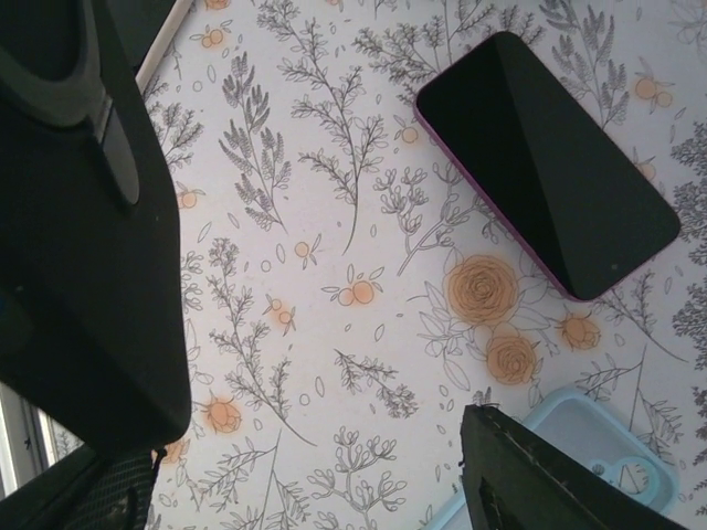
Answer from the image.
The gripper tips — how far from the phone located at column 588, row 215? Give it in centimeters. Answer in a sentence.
The gap from the gripper tips to the phone located at column 588, row 215 is around 22.3 centimetres.

